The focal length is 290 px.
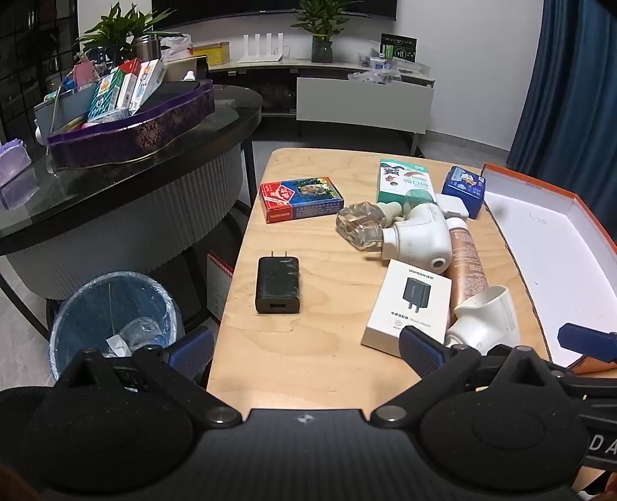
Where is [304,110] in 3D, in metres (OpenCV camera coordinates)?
(-0.017, -0.690, 1.178)

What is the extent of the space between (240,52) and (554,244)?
5.724 ft

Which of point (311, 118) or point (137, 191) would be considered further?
point (311, 118)

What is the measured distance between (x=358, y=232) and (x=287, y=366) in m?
0.148

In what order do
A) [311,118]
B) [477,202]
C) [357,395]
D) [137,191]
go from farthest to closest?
[311,118]
[477,202]
[137,191]
[357,395]

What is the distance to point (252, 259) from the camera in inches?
10.95

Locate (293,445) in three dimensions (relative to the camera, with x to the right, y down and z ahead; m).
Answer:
(-0.003, 0.037, 0.050)

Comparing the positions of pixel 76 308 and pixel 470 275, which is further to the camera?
pixel 76 308

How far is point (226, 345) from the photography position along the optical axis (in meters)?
0.210

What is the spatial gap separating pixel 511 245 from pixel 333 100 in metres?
1.092

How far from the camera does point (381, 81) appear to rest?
1079mm

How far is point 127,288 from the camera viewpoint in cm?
40.9

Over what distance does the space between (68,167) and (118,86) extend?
0.200 meters

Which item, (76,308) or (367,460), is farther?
(76,308)

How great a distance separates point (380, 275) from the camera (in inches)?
10.53

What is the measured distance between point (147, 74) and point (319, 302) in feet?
1.780

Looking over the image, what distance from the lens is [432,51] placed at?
1.221 m

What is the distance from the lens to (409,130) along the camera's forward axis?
3.901 ft

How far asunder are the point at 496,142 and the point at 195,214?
1.994m

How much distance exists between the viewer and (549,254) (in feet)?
0.983

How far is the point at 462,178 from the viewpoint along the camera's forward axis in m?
0.362

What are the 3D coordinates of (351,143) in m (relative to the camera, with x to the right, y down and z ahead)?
(0.242, -0.654, 1.478)

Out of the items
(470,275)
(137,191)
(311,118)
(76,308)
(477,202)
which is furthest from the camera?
(311,118)
